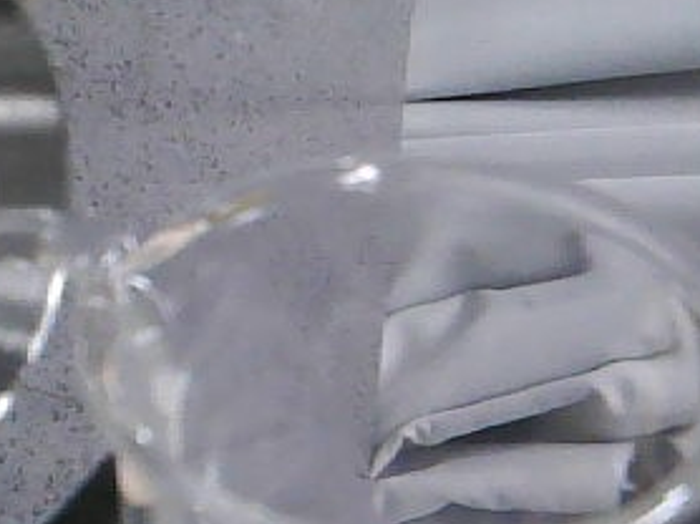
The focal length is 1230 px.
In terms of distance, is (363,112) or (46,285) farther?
(363,112)

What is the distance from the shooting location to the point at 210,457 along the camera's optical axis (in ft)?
0.424

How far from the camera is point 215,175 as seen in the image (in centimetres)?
47.1

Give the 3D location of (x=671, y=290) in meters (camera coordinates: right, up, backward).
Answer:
(0.052, -0.005, -0.197)

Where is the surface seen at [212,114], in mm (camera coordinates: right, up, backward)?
(-52, 56, -469)

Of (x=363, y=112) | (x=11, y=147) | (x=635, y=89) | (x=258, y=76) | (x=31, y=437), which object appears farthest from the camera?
(x=635, y=89)

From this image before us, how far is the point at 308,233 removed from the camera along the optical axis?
14.2 centimetres

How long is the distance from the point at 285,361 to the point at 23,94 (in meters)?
0.045

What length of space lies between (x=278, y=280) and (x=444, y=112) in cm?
54.5

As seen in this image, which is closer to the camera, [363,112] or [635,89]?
[363,112]

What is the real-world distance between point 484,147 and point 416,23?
0.289 ft

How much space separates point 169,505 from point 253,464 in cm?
5.4

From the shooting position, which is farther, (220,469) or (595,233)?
(595,233)

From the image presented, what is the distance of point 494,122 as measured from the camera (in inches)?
26.03

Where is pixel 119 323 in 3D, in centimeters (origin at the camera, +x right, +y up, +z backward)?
(-2.0, -0.5, -11.1)

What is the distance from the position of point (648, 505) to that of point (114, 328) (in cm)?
4.8

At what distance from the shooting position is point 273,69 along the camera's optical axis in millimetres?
518

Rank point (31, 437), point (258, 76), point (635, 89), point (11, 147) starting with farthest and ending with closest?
point (635, 89), point (258, 76), point (31, 437), point (11, 147)

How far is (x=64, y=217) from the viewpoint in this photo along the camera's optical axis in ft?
0.418

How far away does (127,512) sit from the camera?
0.102 meters

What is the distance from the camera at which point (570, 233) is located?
164 millimetres

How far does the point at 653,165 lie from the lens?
0.608 m

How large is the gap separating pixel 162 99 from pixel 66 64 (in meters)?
0.058
